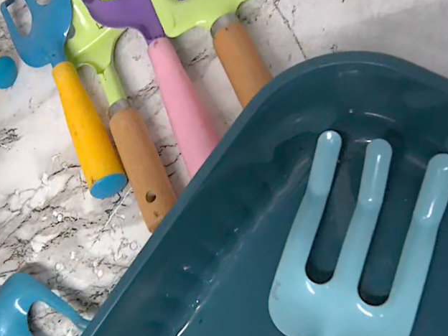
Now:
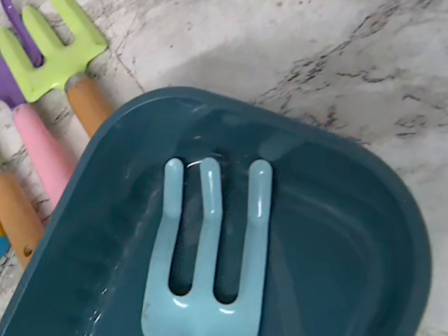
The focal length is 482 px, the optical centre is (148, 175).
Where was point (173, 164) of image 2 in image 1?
[330, 137]
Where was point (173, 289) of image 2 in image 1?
[310, 274]
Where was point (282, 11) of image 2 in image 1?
out of view
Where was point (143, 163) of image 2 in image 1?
[295, 129]
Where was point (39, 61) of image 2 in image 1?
out of view
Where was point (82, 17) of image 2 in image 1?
out of view
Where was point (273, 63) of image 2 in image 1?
out of view
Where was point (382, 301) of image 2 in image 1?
out of view
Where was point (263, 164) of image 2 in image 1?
out of view
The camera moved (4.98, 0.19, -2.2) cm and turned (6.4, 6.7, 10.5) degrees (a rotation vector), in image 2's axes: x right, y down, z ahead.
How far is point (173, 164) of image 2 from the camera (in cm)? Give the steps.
Same point in image 1: (330, 137)
Lens distortion: small
Corrected for the turn = (330, 137) rotated by (-6.4, -6.7, -10.5) degrees = (263, 165)
Disparity in x = 263 − 173 = 90 px
Pixels from centre = 263 − 148 = 115 px
Depth = (focal length × move right − pixels from centre × move ahead) / disparity = (482 × 4.98 − 115 × (-2.2)) / 90 = (2400.36 − (-253)) / 90 = 2653.36 / 90 = 29.5 cm
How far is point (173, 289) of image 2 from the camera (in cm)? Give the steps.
Same point in image 1: (310, 274)
Lens distortion: small, but non-square pixels can throw off triangulation
Estimated depth ≈ 27.9 cm
